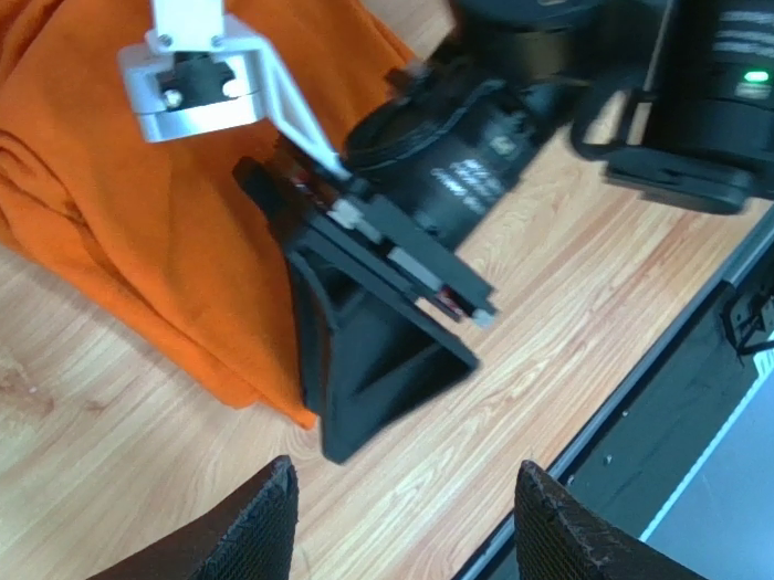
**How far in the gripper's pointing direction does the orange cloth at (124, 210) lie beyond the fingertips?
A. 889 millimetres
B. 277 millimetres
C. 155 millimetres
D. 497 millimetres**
C

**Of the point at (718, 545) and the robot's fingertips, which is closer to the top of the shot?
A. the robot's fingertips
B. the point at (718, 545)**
A

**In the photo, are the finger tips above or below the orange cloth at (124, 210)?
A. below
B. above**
A

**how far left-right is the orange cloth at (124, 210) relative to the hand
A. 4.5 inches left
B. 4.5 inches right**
A

